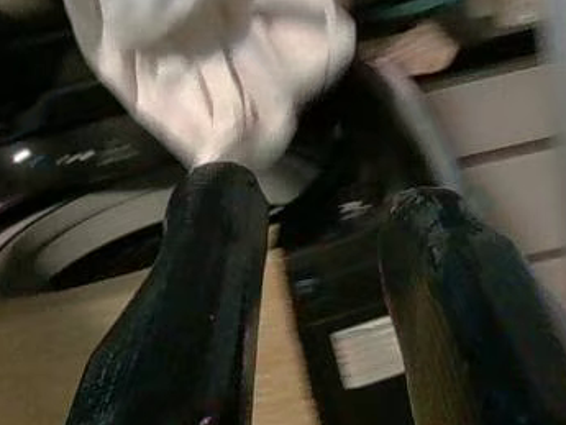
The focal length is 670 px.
Tell me the distance between the camera and the spot at <420, 232>. I need it in m. 0.084 m
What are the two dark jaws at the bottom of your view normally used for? They are normally used for gripping and holding objects.
What depth does the camera see the point at <43, 227> at? I need it in m. 0.632 m
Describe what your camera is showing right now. A blurry view shows two dark gripper fingers, with a bunched-up pale cloth at the left one, in front of a glossy black machine with a round opening and a light wood-coloured surface.
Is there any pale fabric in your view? Yes, there is a bunched-up piece of pale fabric near the top.
What distance separates the spot at <94, 9> from the camera? I need it in m. 0.394 m
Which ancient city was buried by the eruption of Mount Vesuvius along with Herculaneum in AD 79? Pompeii was buried by that eruption.
